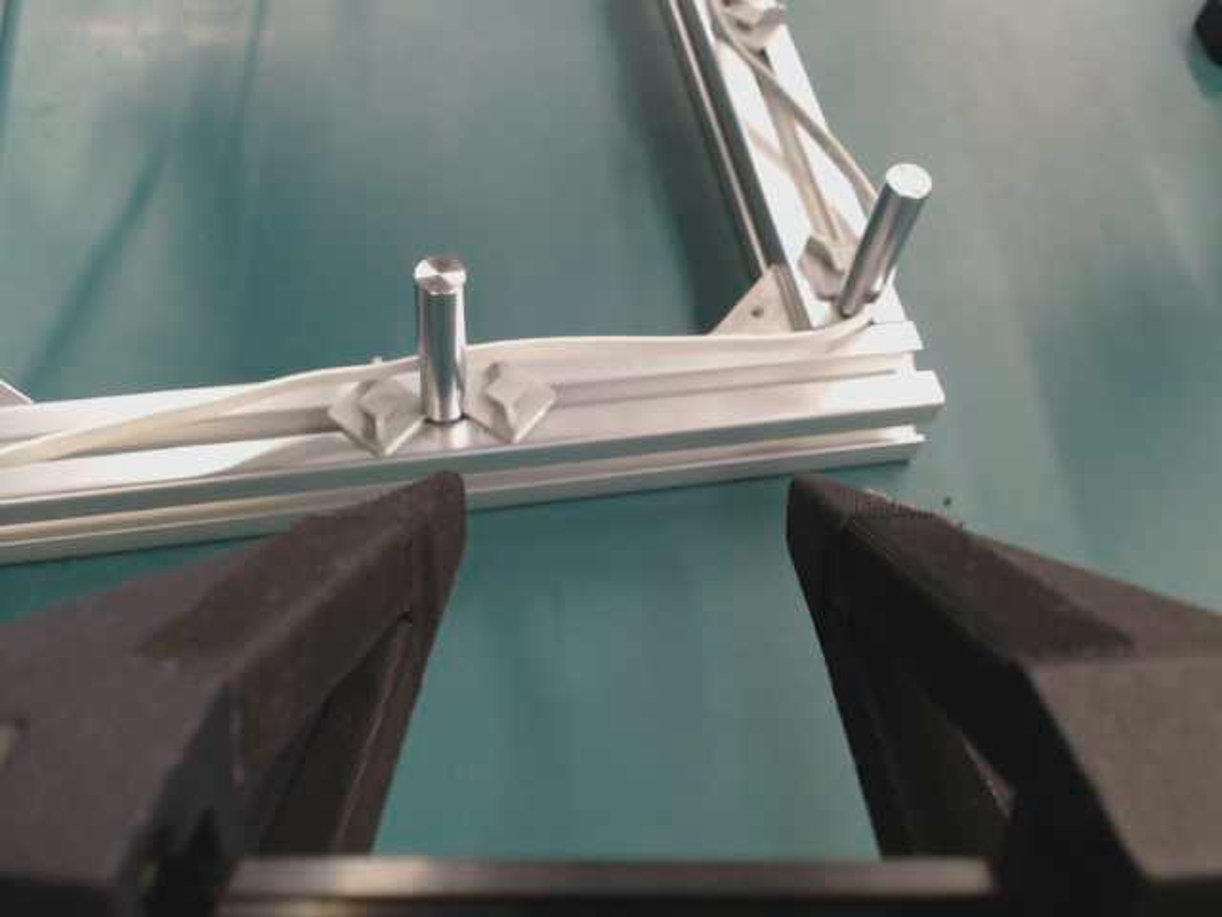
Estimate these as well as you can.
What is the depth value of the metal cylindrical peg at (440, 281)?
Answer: 27.7 centimetres
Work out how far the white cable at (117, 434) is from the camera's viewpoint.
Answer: 30.7 centimetres
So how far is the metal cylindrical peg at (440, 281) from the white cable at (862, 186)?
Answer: 17.0 centimetres
